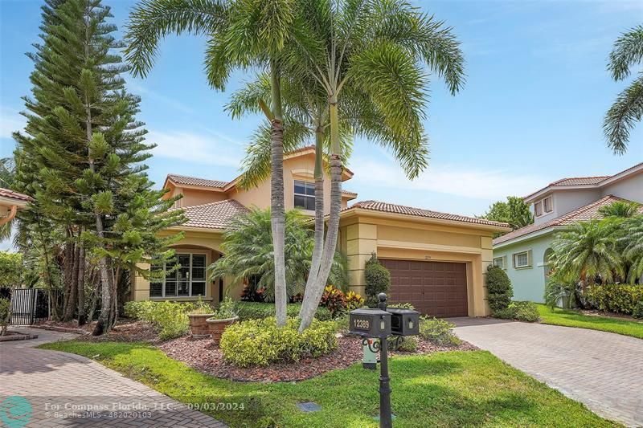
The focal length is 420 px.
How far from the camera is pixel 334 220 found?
29.1 ft

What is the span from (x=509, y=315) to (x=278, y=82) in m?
12.1

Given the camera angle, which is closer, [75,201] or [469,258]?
[75,201]

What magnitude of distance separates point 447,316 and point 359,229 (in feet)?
18.0

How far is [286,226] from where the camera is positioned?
1348 centimetres

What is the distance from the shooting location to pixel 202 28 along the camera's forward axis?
9.20 metres

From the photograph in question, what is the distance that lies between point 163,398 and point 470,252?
1360 cm

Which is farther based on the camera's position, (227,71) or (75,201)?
(75,201)

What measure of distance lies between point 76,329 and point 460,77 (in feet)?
43.3

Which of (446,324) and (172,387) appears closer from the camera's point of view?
(172,387)

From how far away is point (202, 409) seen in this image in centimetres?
524

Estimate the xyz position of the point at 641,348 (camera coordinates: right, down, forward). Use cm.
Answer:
(764, 320, 991)

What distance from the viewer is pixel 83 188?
10891 millimetres

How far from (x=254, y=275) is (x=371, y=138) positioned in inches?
265

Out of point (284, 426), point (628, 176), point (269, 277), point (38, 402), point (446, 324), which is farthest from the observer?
point (628, 176)

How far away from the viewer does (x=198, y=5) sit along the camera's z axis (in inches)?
349

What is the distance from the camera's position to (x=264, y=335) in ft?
24.1

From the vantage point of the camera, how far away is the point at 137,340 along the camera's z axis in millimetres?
10492

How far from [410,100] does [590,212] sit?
1736cm

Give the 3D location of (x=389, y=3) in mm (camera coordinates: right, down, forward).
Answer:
(1472, -4564, 9000)

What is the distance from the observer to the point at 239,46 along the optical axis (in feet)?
24.3

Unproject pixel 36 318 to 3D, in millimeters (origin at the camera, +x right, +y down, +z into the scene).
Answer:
(-10818, 3967, 15766)

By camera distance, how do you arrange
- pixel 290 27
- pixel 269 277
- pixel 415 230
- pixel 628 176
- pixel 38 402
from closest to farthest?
pixel 38 402 < pixel 290 27 < pixel 269 277 < pixel 415 230 < pixel 628 176
